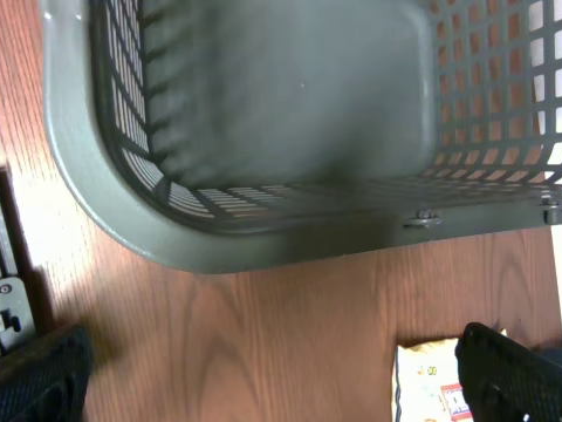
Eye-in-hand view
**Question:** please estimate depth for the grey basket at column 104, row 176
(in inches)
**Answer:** It's 6.1 inches away.

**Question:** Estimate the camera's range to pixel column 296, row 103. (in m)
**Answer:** Close to 0.437 meters.

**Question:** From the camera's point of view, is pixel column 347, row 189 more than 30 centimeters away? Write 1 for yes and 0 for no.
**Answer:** 1

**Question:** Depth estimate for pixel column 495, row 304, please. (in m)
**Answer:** Maybe 0.599 meters.

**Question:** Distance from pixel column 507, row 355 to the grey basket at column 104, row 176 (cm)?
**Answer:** Best guess: 14.8 centimeters.

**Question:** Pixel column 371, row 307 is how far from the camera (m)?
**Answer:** I'd say 0.522 meters.

